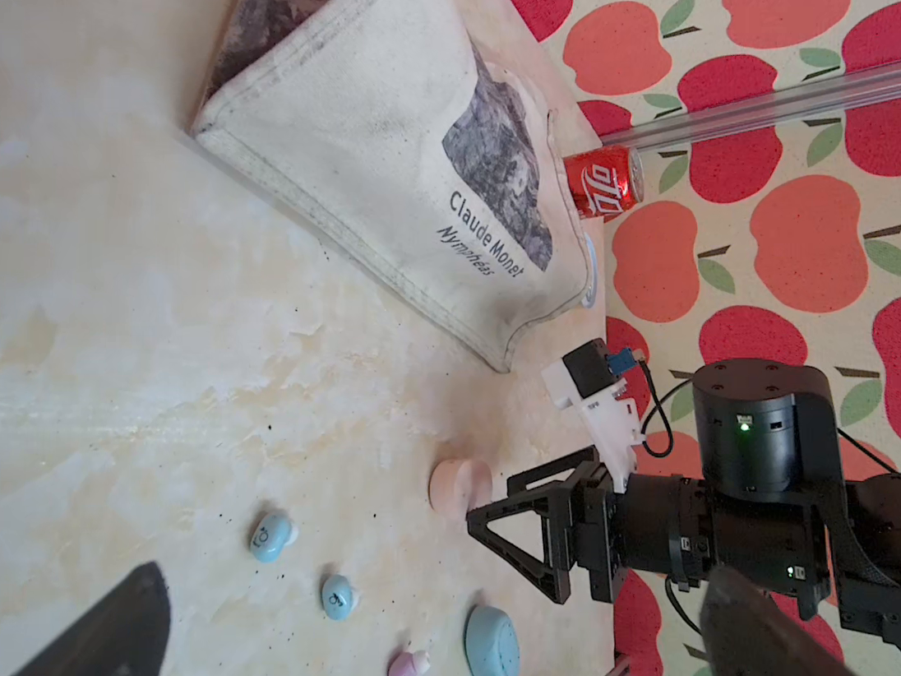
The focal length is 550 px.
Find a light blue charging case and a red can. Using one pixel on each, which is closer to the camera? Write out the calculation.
Light blue charging case: at (491, 633), depth ~ 41.4 cm
Red can: at (606, 171), depth ~ 55.0 cm
Comparison: 41.4 < 55.0
Closer: light blue charging case
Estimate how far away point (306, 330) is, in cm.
31.6
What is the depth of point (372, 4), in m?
0.247
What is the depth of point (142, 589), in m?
0.088
